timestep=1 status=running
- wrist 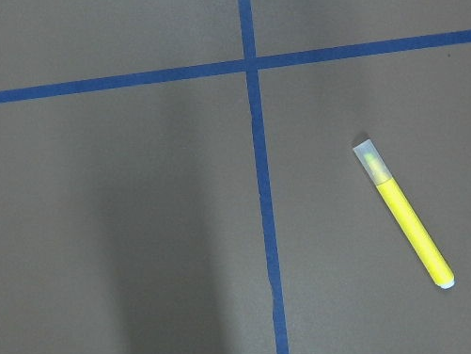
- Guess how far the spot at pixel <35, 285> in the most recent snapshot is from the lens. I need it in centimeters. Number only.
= 38.0
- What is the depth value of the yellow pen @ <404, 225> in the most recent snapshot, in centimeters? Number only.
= 34.5
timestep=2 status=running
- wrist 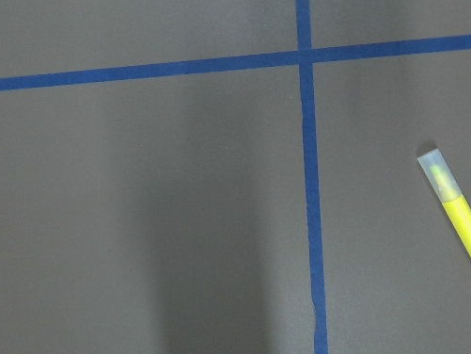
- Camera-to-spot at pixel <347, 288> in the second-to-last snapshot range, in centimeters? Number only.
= 35.8
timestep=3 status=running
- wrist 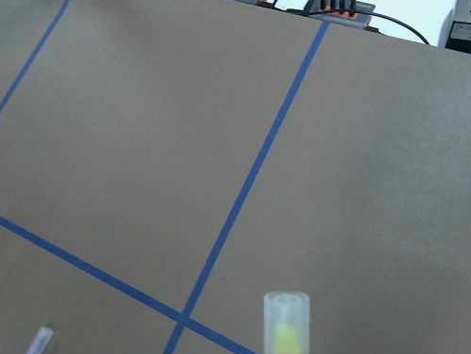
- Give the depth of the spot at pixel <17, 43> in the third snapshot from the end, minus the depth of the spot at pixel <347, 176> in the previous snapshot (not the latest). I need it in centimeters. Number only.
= 5.7
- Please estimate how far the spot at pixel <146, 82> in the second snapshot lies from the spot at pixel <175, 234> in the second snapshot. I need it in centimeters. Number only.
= 12.0
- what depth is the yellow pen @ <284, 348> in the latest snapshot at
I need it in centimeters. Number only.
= 15.4
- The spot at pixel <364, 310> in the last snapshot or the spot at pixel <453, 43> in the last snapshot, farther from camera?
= spot at pixel <453, 43> in the last snapshot
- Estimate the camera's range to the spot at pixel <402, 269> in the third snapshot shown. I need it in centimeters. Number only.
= 42.9
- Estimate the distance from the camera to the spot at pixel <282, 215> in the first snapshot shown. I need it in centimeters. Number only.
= 36.1
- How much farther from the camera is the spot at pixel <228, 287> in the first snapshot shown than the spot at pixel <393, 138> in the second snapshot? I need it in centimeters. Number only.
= 5.5
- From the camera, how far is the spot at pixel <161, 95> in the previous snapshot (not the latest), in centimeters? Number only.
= 33.7
